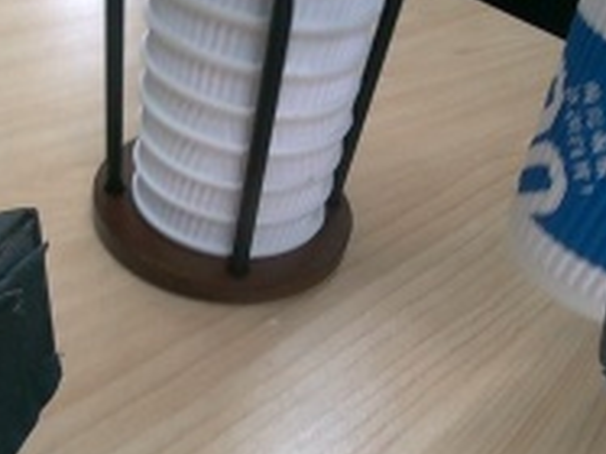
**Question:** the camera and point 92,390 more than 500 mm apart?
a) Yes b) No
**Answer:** b) No

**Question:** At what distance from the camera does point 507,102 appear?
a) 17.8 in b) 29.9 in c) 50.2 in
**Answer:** a) 17.8 in

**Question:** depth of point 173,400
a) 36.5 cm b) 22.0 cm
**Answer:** b) 22.0 cm

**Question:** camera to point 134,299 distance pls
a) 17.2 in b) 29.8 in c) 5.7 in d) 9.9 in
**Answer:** d) 9.9 in

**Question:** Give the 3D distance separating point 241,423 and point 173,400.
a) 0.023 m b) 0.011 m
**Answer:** a) 0.023 m

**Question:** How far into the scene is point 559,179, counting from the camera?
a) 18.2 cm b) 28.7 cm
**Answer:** a) 18.2 cm

